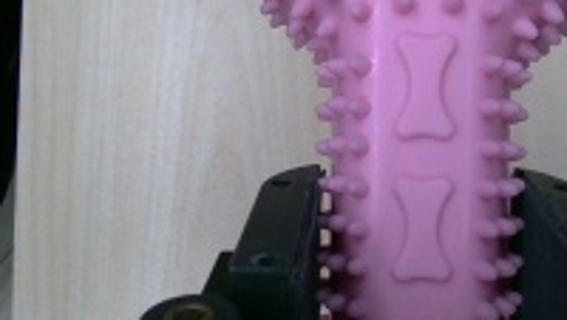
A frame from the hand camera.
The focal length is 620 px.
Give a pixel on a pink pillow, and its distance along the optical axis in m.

not in view

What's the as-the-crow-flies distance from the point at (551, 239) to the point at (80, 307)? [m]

0.165 m

